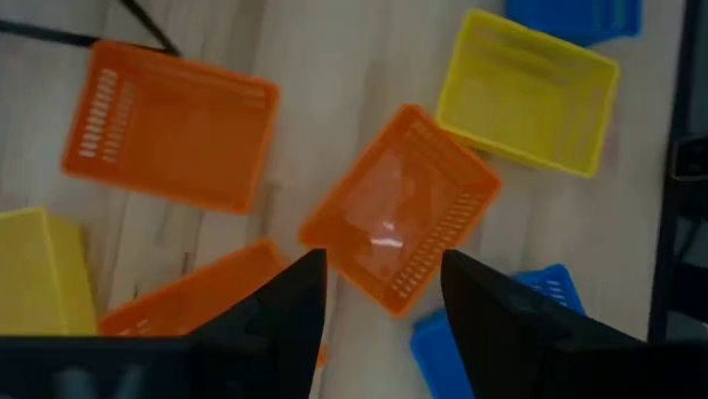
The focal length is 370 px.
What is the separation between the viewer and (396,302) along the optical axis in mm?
320

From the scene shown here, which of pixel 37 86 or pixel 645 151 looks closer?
pixel 37 86

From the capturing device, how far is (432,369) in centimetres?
32.5

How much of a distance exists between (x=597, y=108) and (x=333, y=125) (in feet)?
0.822

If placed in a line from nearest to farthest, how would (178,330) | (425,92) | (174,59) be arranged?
(174,59), (178,330), (425,92)

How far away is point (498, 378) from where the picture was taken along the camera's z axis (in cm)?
7.5

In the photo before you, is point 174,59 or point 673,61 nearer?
point 174,59

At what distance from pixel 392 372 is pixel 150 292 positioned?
0.234 m

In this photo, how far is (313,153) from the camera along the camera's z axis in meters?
0.365

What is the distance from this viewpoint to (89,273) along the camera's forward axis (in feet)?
1.113

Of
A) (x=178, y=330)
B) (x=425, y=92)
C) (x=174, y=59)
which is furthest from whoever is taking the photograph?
(x=425, y=92)

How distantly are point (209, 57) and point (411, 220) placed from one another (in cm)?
25.4

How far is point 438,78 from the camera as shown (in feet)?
1.250

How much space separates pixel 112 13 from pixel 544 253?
0.490m

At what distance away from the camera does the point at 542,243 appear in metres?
0.381

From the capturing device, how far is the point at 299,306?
0.238 ft

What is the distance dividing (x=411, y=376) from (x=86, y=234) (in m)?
0.337

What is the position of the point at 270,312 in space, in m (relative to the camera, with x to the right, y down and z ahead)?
(-0.015, 0.021, 0.067)

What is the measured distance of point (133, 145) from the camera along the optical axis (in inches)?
13.61

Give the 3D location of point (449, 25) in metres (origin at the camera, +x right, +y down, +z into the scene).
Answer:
(0.099, -0.180, 0.385)

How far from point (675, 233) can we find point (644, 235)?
32 mm

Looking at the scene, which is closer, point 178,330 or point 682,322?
point 178,330

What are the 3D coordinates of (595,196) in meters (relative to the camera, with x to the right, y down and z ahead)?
(0.256, -0.003, 0.389)
